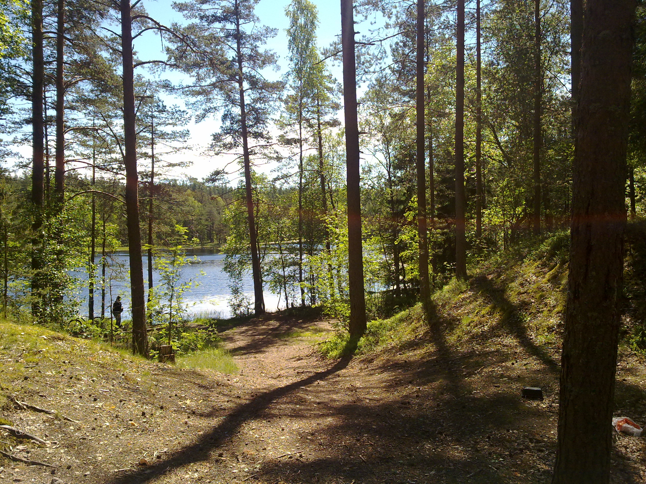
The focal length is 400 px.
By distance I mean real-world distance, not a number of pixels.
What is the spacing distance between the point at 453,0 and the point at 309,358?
11071 mm

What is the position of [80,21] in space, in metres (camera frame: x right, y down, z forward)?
(-6.70, -6.08, 10.91)

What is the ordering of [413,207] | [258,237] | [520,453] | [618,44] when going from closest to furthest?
[618,44] → [520,453] → [413,207] → [258,237]

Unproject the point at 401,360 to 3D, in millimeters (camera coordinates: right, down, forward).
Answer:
(1575, 2366, 7898)

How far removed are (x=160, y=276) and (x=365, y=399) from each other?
21.7 ft

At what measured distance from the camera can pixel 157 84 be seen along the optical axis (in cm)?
1123

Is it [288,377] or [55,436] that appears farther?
[288,377]

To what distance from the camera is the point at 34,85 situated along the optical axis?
422 inches

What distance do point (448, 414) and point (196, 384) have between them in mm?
3875

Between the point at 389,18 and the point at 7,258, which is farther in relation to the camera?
the point at 389,18

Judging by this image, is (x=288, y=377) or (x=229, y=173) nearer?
(x=288, y=377)

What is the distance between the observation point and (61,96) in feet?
38.7

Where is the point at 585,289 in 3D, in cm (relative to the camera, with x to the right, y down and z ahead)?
(163, 30, 245)

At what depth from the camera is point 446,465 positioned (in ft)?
11.3

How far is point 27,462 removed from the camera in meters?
3.15

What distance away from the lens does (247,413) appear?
5.27 metres

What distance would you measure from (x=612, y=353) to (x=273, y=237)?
79.3 feet

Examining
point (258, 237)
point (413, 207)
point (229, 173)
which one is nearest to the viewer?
point (413, 207)

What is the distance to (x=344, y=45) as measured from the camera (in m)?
9.47

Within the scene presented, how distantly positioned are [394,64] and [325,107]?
10202mm

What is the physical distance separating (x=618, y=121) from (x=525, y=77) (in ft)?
38.0

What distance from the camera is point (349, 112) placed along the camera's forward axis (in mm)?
9461

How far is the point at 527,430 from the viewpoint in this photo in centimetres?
383
